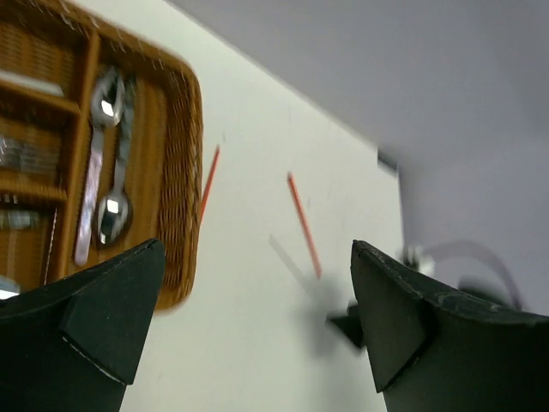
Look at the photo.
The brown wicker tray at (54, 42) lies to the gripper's left.
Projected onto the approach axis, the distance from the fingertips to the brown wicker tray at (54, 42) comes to 272 millimetres.
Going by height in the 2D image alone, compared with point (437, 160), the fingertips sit lower.
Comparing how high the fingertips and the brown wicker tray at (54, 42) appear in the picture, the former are lower.
